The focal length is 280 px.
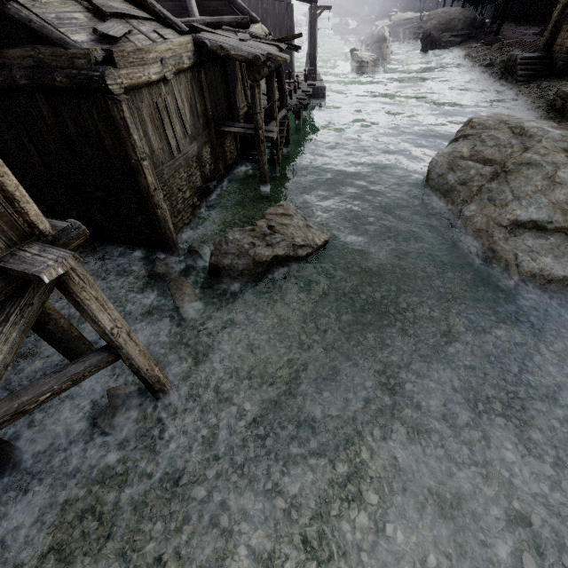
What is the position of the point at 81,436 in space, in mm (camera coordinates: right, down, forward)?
(-4346, 3262, 6086)

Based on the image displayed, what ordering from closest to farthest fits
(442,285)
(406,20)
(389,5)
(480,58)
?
(442,285) → (480,58) → (406,20) → (389,5)

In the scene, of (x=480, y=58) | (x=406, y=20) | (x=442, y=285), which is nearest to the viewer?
(x=442, y=285)

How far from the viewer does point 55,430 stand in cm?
613

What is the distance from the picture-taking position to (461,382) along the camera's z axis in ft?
22.7

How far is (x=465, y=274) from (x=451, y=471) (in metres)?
6.24

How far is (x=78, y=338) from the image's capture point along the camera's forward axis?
6.54m

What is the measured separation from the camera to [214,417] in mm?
6438

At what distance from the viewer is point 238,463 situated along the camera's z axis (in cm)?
580

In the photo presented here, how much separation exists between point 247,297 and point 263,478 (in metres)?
4.85

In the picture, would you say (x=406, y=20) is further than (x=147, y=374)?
Yes

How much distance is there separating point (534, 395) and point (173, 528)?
8.16m

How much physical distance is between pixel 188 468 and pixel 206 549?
4.36 feet

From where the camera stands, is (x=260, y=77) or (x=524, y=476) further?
(x=260, y=77)

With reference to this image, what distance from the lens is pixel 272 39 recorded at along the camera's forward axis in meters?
12.4

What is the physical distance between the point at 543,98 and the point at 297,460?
2859 cm

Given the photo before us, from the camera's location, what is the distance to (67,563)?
4.76 metres

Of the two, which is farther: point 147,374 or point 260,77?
point 260,77

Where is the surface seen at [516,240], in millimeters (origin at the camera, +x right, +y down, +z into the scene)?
(7170, -1357, 8773)

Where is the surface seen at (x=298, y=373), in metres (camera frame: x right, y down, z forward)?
(0.37, 2.27, 7.21)

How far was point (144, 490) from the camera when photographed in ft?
17.9

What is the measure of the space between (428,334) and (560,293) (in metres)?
4.01

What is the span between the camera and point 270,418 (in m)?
6.43
